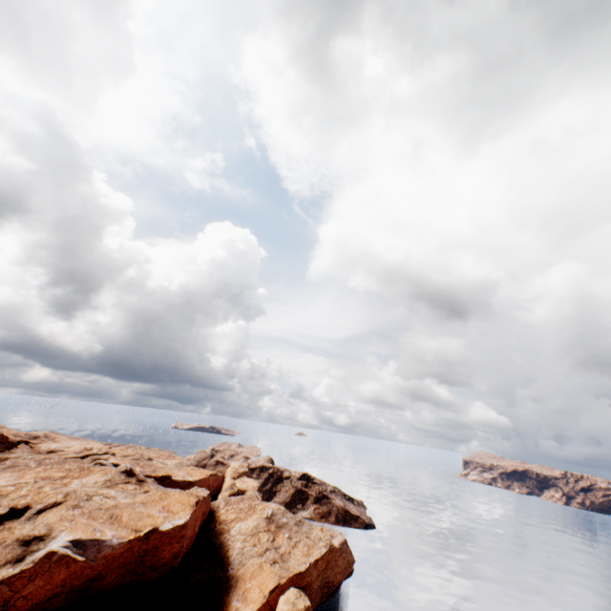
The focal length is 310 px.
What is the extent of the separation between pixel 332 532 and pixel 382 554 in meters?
23.4

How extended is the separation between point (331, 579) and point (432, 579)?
79.9 feet

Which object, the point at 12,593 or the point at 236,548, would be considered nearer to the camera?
the point at 12,593

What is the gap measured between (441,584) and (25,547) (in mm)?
63699

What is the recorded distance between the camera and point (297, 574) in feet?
132

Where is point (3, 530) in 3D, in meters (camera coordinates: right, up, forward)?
(-31.02, -23.08, 31.36)

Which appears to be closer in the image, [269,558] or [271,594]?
[271,594]

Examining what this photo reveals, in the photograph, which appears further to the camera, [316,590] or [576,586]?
[576,586]

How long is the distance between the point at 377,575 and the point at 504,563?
3534 cm

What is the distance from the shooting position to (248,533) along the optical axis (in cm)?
5200

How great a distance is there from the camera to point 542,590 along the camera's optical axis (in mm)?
58562

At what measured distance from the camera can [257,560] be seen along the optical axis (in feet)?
142

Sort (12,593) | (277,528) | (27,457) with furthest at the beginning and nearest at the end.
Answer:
(27,457), (277,528), (12,593)

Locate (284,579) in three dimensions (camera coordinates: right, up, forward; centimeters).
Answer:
(-274, -3492, 3900)

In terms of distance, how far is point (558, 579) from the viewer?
212 feet

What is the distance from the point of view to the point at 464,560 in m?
66.8

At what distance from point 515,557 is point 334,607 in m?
56.7

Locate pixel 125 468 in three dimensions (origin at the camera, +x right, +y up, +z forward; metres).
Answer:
(-31.99, -28.94, 54.31)

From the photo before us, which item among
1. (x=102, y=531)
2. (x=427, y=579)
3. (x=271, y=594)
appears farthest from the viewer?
(x=427, y=579)

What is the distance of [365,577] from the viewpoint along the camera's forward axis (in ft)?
177

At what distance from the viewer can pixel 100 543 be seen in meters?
30.2

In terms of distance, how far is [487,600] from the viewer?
51.9m

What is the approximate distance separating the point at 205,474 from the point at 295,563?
36.8 meters
